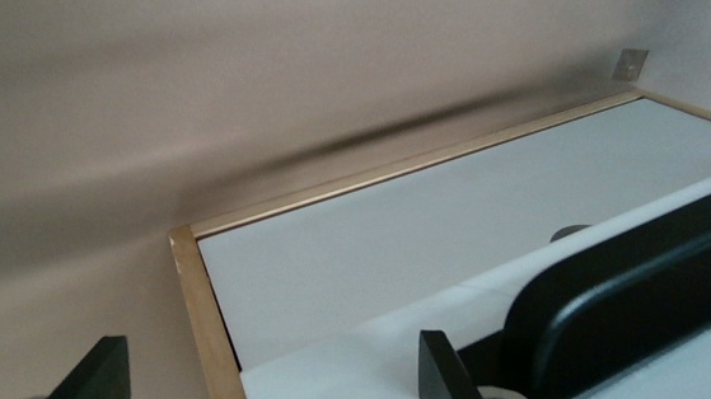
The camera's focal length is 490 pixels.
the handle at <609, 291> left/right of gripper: right
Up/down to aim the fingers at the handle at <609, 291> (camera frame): up
